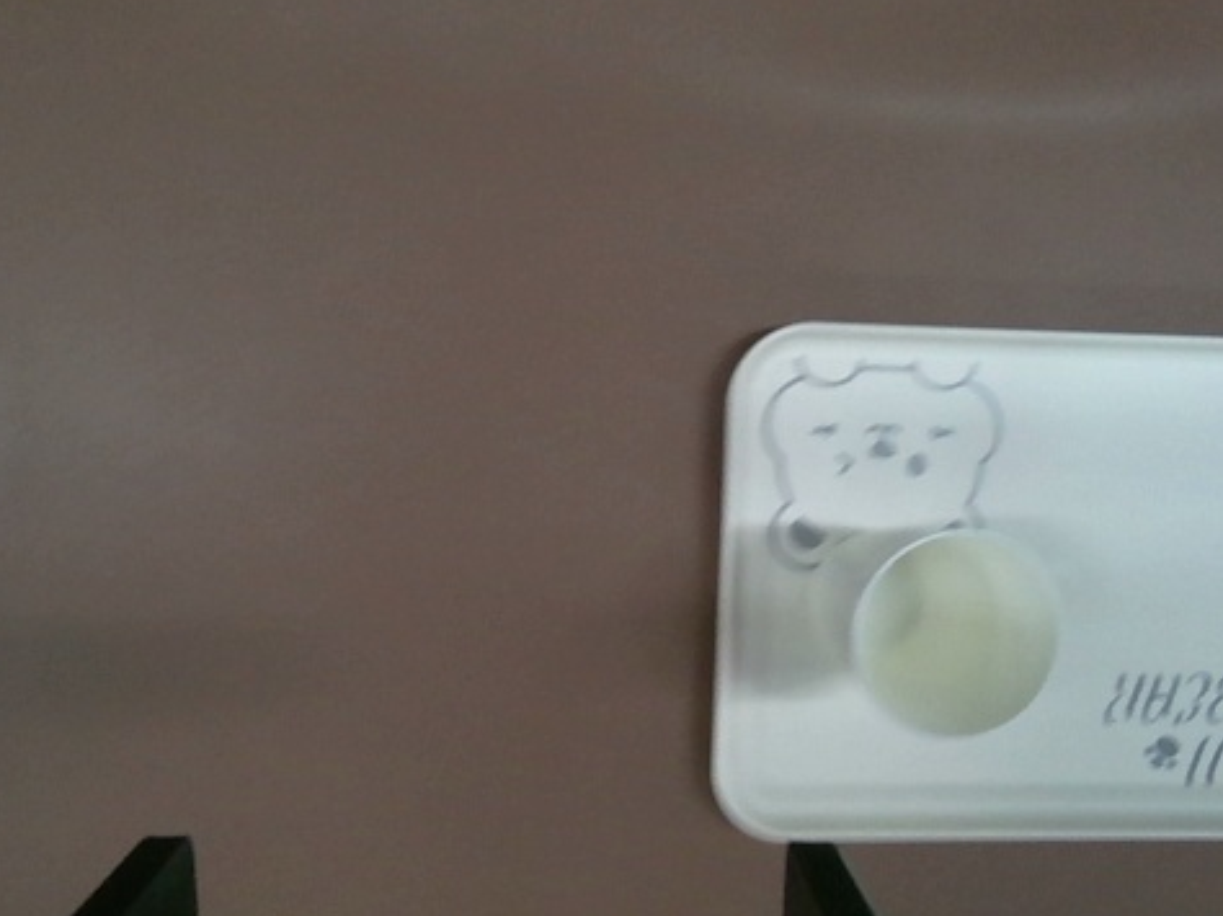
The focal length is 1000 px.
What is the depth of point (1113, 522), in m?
0.436
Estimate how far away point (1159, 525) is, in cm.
43.7
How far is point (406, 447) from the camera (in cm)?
41.7
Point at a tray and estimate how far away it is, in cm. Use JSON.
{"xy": [1216, 439], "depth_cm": 43.4}
